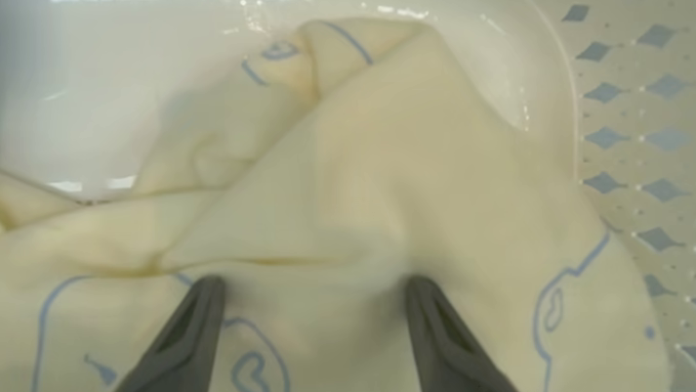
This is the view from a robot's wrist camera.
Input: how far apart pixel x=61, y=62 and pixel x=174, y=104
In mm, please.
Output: roughly 33 mm
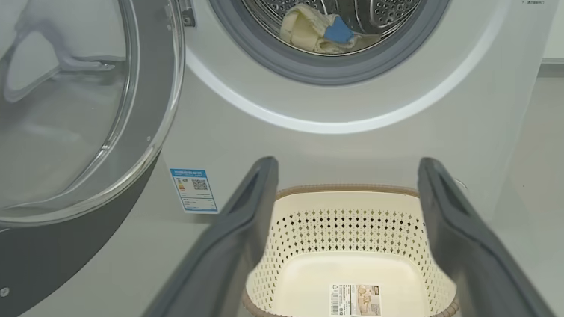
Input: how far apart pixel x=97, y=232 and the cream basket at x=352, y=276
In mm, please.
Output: roughly 378 mm
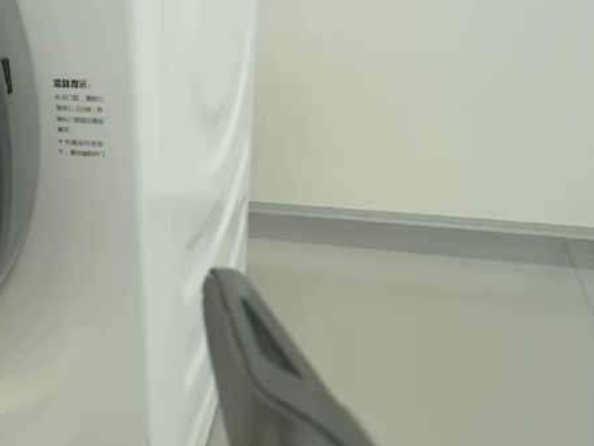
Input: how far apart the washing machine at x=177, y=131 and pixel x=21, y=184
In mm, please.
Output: roughly 109 mm
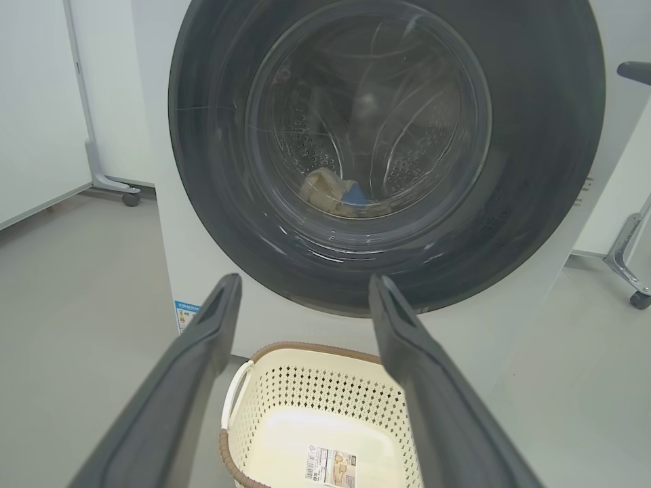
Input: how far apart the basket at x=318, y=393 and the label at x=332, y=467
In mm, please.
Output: roughly 109 mm
